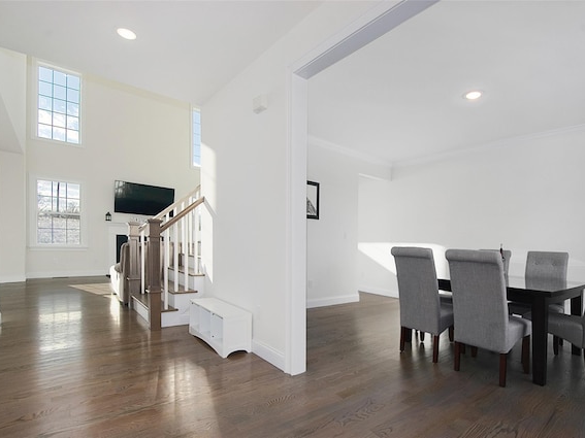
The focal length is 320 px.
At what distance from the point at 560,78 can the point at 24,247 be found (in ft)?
30.9

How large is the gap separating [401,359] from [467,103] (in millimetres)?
2846

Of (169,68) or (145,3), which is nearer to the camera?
(145,3)

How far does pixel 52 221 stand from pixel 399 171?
7.99m

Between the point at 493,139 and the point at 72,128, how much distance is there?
9.11 metres

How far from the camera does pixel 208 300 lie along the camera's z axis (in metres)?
3.42

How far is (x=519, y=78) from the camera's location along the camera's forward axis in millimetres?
3091

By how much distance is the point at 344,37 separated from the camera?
211 cm

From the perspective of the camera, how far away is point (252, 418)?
1.81 metres

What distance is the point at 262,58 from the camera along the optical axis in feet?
9.41

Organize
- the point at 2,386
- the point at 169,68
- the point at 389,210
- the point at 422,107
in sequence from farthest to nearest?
the point at 389,210
the point at 422,107
the point at 169,68
the point at 2,386

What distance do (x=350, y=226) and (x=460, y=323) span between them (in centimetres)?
314

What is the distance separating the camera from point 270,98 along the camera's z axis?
107 inches

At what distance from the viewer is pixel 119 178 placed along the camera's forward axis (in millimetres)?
8435

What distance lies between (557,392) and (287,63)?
3090 millimetres

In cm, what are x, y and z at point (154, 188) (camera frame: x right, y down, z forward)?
(-383, -86, 882)

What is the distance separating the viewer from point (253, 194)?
294cm

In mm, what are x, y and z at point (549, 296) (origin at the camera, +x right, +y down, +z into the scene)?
(1910, 576, 2445)

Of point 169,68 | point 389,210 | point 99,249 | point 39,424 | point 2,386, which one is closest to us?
point 39,424

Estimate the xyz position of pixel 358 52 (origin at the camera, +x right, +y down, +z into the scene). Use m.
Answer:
(0.55, -1.41, 2.72)

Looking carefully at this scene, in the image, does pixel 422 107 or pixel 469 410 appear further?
pixel 422 107

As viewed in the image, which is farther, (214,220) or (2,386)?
(214,220)

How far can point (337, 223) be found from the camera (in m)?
5.47
